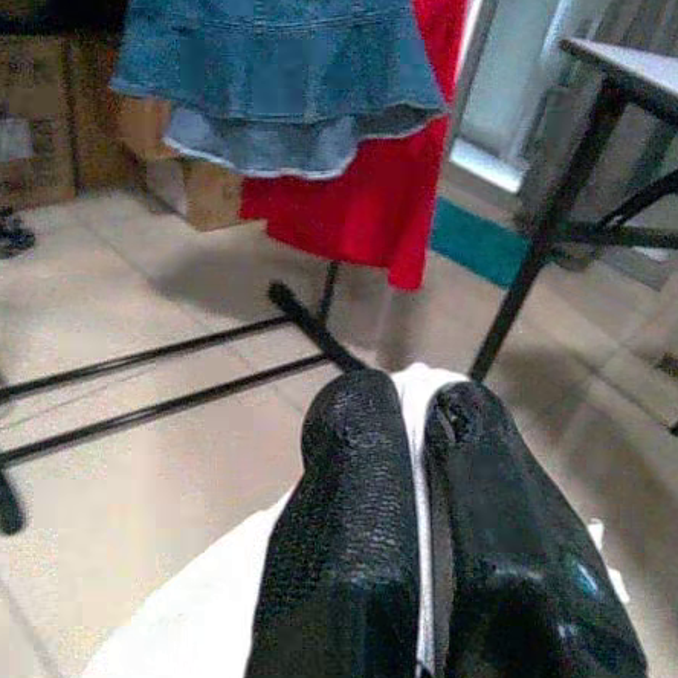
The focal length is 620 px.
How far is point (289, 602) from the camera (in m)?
0.058
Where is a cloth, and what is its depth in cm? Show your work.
Location: (281, 78)
Endpoints: (112, 84), (435, 84)
Apparent size = 435 - 112 = 323 px
Actual size: about 42.4 cm
Distance = focal length * actual size / apparent size = 620 * 42.4 / 323 = 81.4 cm
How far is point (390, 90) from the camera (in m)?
0.784
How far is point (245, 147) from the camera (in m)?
0.863
